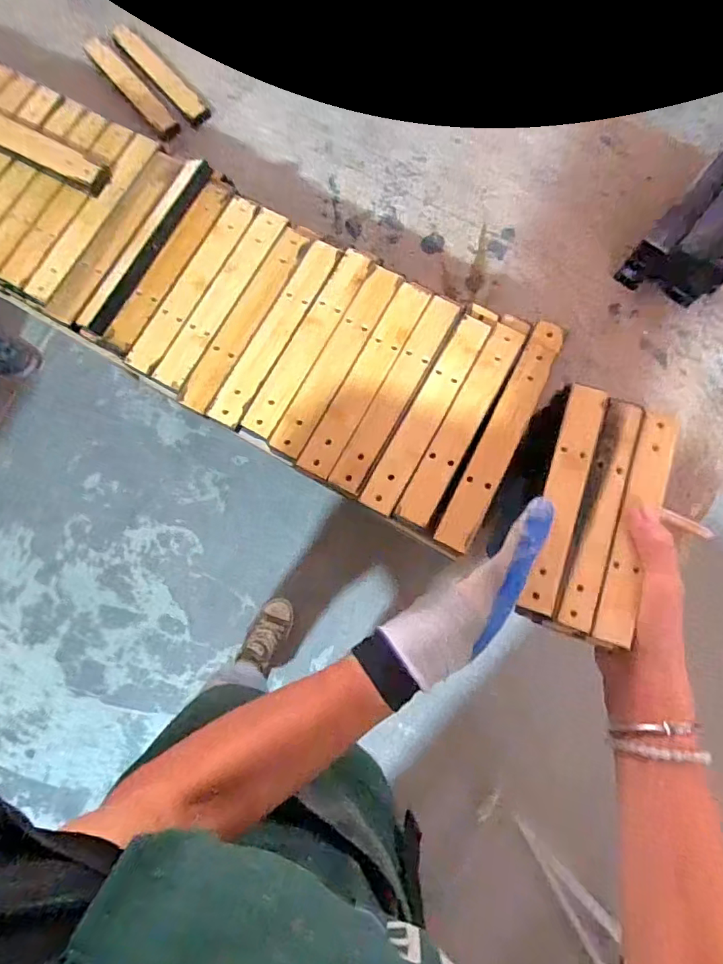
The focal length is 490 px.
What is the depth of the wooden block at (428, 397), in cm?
40.2
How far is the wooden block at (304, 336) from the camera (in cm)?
41.7
